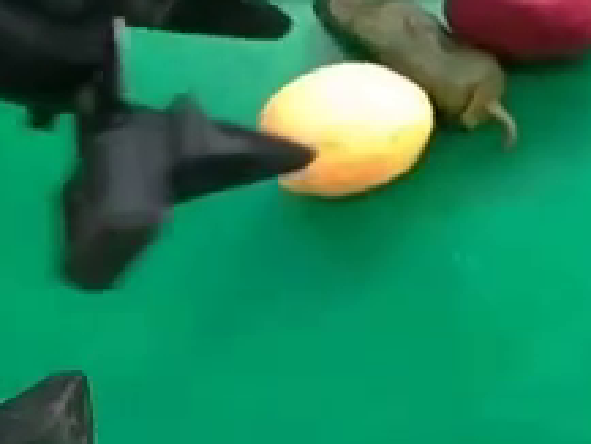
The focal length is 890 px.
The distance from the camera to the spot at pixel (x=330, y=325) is 400 mm.
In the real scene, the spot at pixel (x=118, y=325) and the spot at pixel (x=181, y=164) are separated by 180 mm, point to point.
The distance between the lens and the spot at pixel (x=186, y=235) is 458 mm.
